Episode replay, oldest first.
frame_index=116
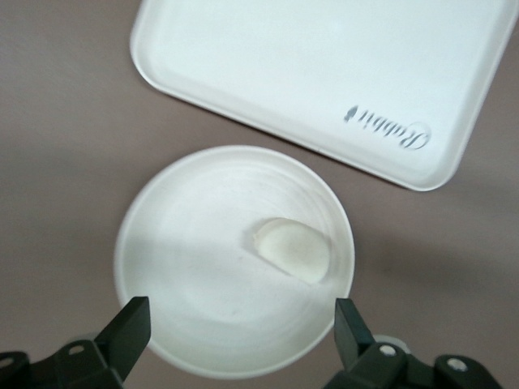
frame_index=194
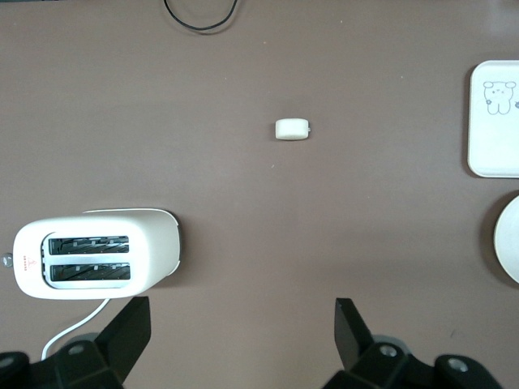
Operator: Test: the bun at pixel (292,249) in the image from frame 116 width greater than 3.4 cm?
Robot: Yes
